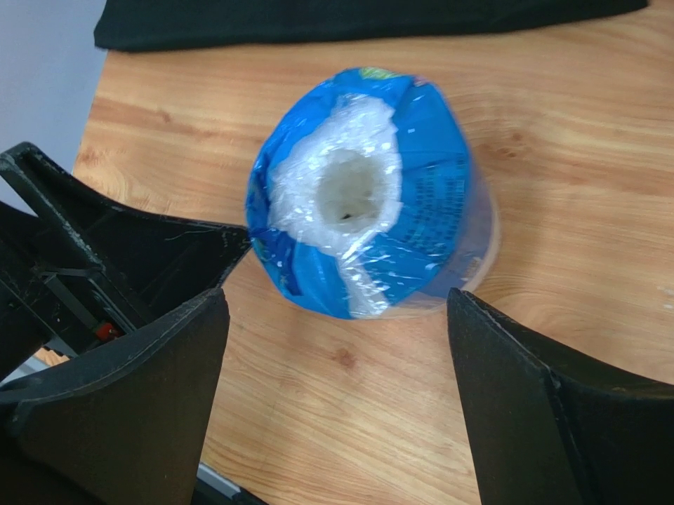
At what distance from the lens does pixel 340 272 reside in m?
0.18

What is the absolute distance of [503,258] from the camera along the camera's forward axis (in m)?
0.27

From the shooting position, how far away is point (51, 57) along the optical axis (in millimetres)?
446

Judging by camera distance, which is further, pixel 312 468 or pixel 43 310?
pixel 312 468

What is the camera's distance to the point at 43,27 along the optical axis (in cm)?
43.4

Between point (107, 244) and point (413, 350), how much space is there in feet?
0.60

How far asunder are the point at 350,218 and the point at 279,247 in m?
0.04

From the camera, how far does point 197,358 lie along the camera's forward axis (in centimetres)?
12.1

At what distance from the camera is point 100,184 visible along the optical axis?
437 millimetres

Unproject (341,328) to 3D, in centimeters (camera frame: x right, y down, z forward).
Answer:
(0.3, 5.1, 30.6)

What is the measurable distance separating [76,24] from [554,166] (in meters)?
0.47

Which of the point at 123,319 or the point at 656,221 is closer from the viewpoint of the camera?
the point at 123,319

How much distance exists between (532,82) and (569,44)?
1.13 inches

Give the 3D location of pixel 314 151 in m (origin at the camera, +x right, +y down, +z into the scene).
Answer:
(-0.010, -0.045, 0.200)

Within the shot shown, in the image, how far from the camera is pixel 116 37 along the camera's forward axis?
428mm

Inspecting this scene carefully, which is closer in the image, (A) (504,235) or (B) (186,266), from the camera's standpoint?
(B) (186,266)

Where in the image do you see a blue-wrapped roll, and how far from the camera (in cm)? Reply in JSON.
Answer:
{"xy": [368, 194], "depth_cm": 18.6}

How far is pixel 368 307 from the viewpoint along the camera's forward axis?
7.24 inches
